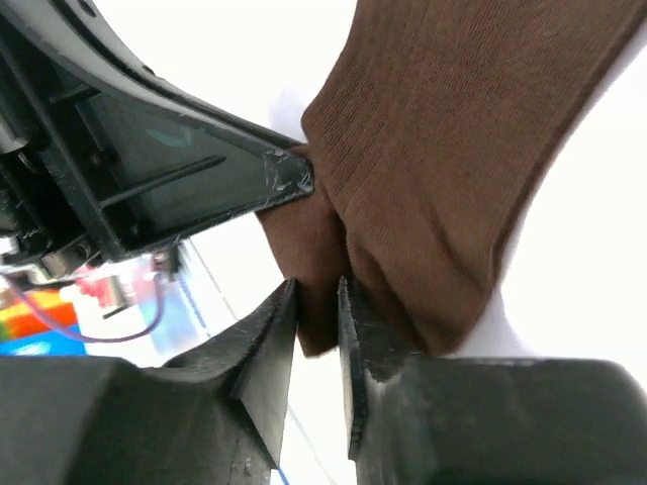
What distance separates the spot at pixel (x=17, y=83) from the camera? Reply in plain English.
The picture puts the spot at pixel (x=17, y=83) at a depth of 0.130 m.
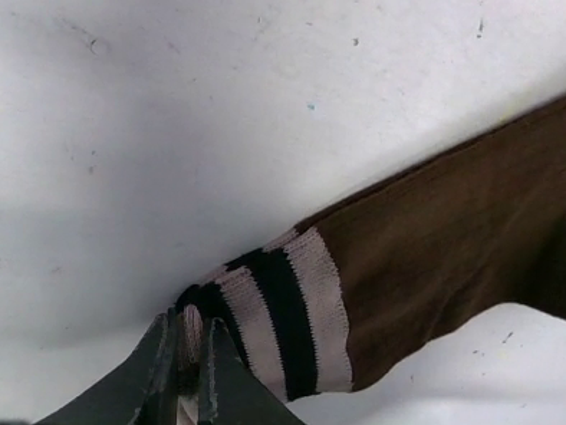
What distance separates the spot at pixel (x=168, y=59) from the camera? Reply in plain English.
The picture puts the spot at pixel (x=168, y=59) at a depth of 0.116 m.
